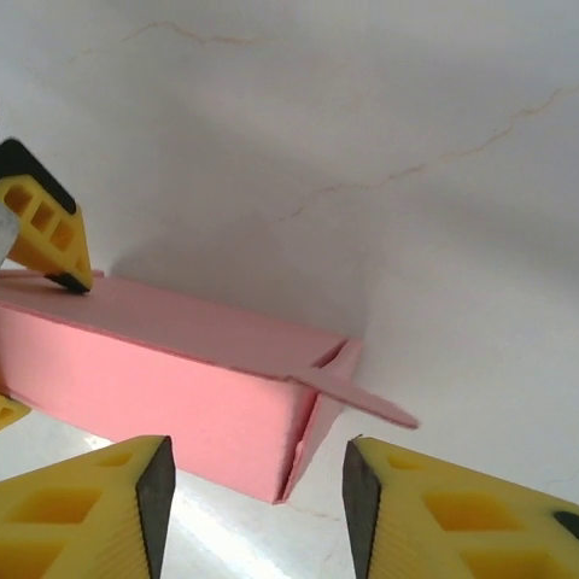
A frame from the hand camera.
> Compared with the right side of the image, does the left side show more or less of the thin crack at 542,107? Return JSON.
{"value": "less"}
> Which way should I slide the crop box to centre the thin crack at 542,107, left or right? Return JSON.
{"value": "right"}
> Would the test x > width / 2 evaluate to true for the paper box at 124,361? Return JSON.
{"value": "no"}
